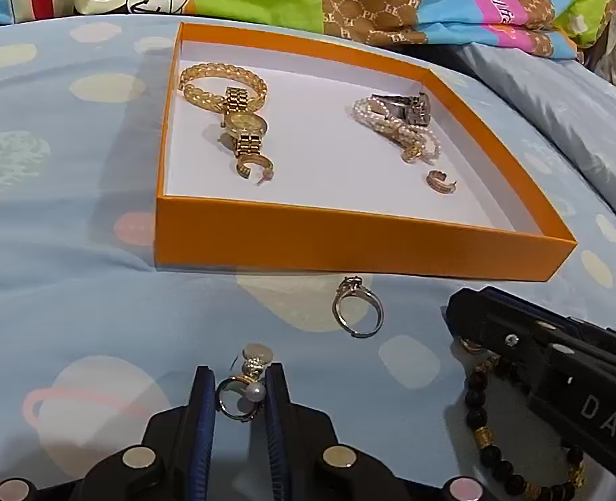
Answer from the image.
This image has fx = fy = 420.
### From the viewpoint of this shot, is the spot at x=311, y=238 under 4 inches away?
no

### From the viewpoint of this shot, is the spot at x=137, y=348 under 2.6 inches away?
no

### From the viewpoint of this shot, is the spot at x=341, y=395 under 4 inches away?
no

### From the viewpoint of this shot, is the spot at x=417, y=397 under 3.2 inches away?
no

